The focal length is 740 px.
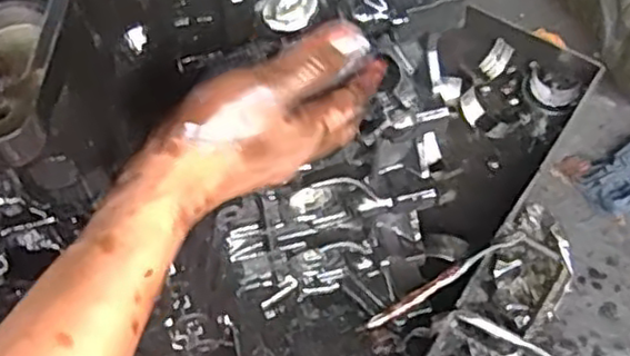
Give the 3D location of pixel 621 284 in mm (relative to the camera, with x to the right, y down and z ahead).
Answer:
(324, 112, 765)

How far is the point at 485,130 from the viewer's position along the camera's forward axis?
0.863m

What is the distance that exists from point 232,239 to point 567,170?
420 mm

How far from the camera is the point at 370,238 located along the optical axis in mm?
682

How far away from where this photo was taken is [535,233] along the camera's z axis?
2.493 feet

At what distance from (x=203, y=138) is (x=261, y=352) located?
1.255 ft

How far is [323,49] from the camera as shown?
14.90 inches

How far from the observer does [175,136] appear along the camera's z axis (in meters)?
0.360

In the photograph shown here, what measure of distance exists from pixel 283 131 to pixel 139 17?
107mm

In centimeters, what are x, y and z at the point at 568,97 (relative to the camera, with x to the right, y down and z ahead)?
(31.2, -9.9, 89.3)

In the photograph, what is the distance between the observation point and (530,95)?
88.3cm

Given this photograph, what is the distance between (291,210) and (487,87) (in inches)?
15.17

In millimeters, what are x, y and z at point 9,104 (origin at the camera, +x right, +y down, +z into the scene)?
(-118, -29, 296)

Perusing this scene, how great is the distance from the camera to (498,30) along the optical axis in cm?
91.8

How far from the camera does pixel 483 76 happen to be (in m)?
0.914

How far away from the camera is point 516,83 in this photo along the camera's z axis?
0.895 m
